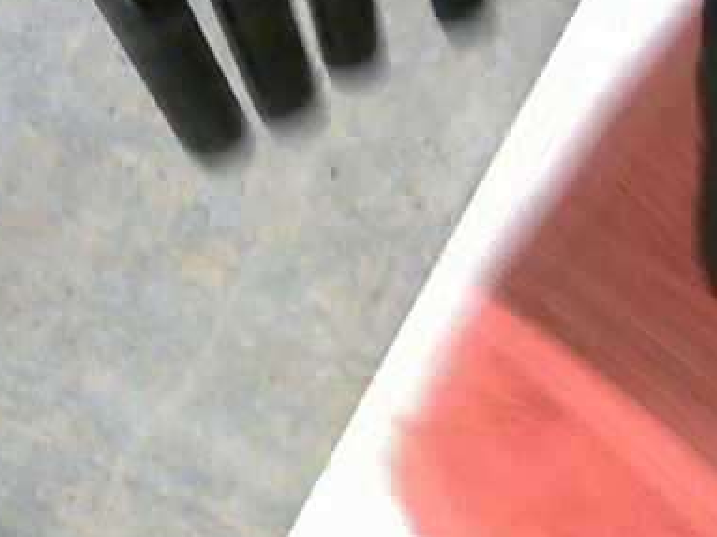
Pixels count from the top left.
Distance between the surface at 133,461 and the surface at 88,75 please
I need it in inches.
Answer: 10.8 inches.
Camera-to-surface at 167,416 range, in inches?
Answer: 21.9 inches.
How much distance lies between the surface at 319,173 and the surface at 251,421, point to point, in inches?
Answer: 7.5 inches.
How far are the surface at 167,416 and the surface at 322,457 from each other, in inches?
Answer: 4.6 inches.
